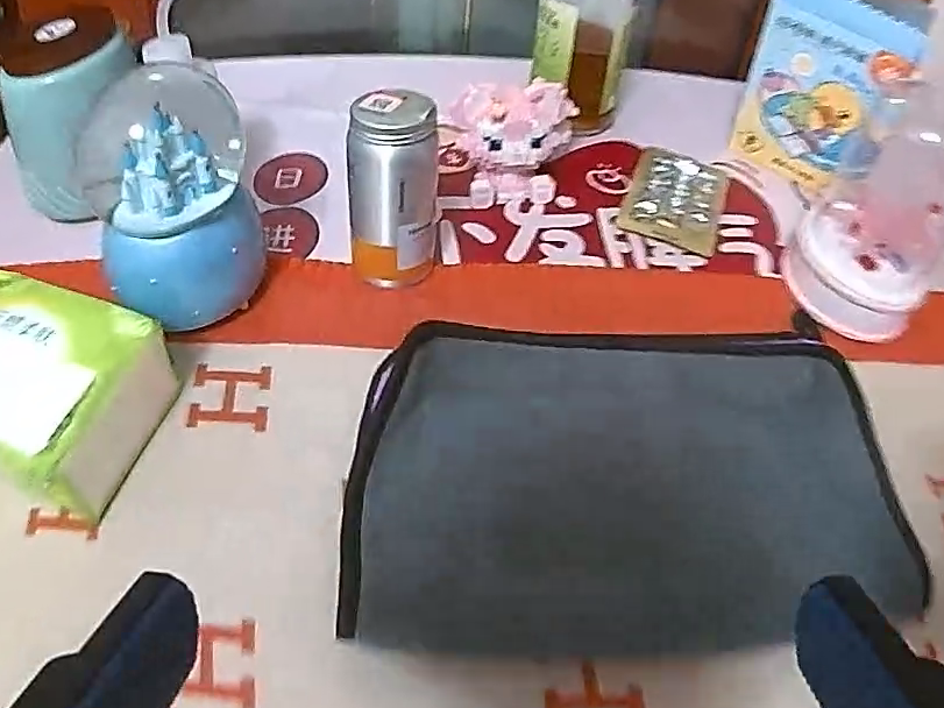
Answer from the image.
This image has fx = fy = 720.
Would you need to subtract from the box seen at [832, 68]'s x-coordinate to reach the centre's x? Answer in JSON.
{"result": "yes"}
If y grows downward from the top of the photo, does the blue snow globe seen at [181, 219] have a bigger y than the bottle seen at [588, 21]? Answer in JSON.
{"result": "yes"}
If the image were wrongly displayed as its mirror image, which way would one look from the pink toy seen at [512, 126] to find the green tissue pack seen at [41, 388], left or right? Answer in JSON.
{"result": "right"}
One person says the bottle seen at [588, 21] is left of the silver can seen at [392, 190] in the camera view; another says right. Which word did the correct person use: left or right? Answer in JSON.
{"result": "right"}
